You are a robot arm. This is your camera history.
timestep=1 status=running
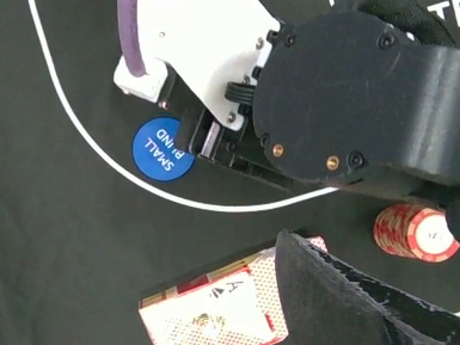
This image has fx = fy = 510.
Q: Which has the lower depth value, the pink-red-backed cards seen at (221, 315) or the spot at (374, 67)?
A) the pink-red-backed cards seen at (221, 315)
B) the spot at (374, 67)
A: B
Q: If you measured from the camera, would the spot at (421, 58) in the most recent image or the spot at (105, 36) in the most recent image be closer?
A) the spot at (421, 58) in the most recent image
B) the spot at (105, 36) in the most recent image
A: A
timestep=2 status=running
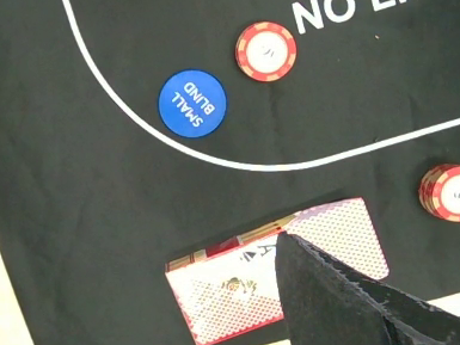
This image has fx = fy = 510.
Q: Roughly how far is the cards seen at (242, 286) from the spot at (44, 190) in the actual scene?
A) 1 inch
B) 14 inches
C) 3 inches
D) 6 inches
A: D
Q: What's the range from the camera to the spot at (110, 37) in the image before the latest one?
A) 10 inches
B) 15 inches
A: B
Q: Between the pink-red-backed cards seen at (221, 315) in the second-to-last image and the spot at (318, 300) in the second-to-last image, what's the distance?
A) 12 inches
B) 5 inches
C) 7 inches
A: A
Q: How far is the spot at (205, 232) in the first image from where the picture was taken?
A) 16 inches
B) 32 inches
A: A
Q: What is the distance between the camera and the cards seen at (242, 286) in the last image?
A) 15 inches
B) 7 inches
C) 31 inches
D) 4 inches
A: A
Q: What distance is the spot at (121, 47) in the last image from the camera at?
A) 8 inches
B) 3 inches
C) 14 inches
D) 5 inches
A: C
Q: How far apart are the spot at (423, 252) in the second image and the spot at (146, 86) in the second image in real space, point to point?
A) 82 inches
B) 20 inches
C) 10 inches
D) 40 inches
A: C
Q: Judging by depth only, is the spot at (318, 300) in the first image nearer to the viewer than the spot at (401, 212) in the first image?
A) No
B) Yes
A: B
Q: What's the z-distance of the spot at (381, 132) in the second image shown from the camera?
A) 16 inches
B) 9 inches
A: A
